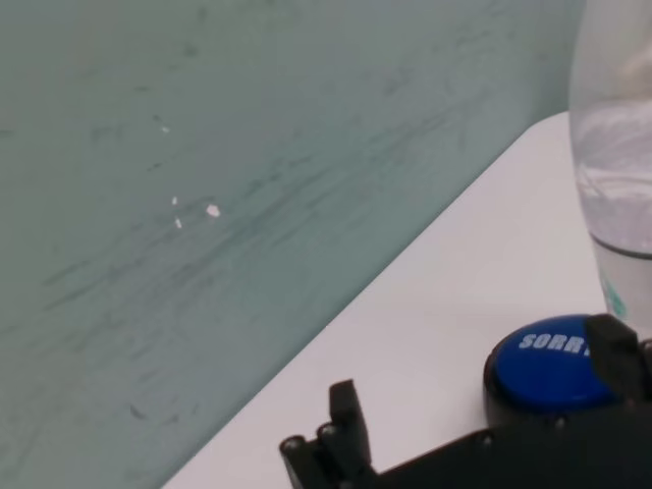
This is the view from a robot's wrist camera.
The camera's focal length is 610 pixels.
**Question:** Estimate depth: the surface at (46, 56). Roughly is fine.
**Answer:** I'd say 12 in.

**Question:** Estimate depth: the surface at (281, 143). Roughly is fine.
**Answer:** I'd say 17 in.

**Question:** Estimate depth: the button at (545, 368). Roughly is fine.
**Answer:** I'd say 11 in.

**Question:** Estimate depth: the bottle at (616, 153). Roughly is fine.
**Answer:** I'd say 7 in.

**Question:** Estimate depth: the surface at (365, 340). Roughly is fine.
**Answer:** I'd say 17 in.

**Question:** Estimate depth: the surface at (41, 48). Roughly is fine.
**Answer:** I'd say 12 in.

